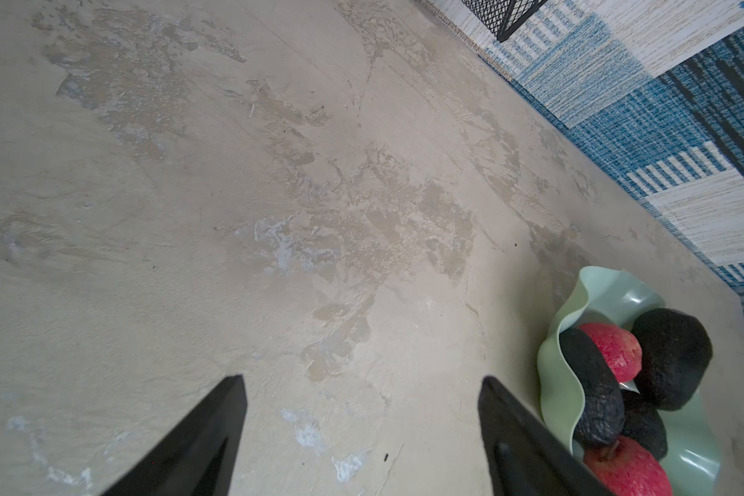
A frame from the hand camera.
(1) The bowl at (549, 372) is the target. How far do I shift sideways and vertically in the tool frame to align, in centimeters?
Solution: Go 17.0 centimeters right and 14.1 centimeters down.
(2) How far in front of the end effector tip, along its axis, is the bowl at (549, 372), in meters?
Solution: Close to 0.119 meters.
